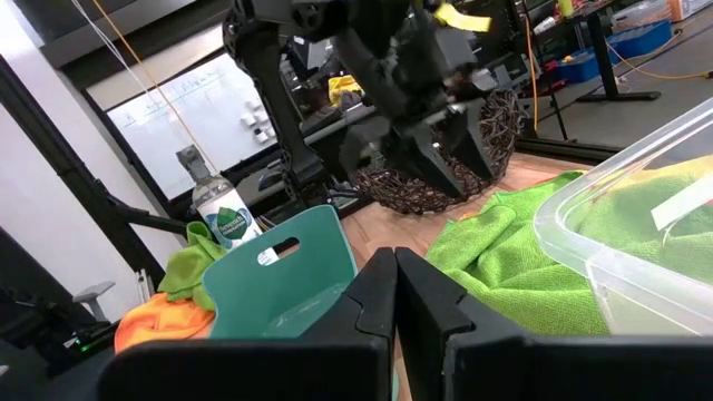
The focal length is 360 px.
> From where this photo was taken, how far away is point (51, 159)?
1. 196.7 cm
2. 344.6 cm
3. 64.1 cm
4. 112.3 cm
3
> Which of point (162, 290) or point (148, 17) is the shorter distance from the camera?
1. point (148, 17)
2. point (162, 290)
2
> What distance separates point (85, 254) from point (148, 17)?
1. 303.0 cm
2. 205.3 cm
2
> nearer the camera? point (586, 72) or point (10, 97)
1. point (10, 97)
2. point (586, 72)
1
> Which is nearer to the camera, would you say: point (85, 254) or point (456, 300)?
1. point (456, 300)
2. point (85, 254)
1
